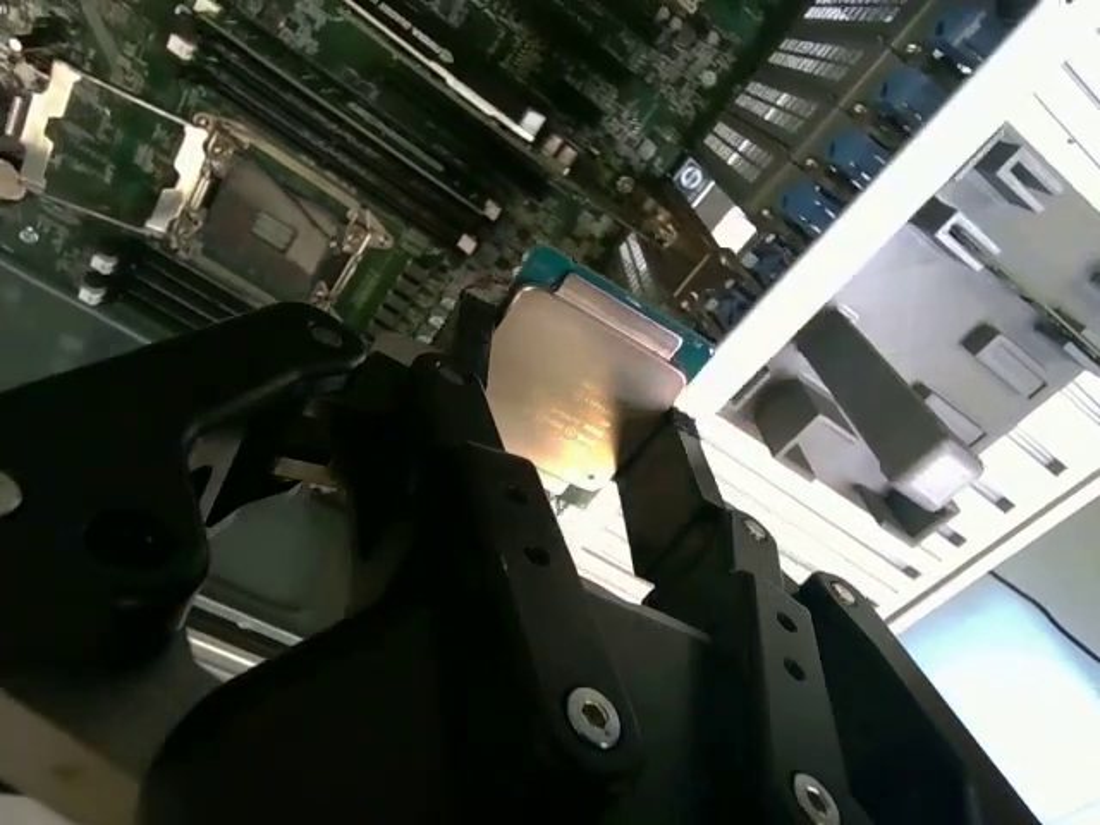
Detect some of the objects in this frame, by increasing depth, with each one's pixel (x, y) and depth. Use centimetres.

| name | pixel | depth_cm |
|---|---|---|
| white metal server chassis | [1044, 83] | 17.0 |
| black memory slot | [327, 91] | 30.6 |
| black memory slot | [258, 100] | 30.7 |
| green computer motherboard | [171, 167] | 32.4 |

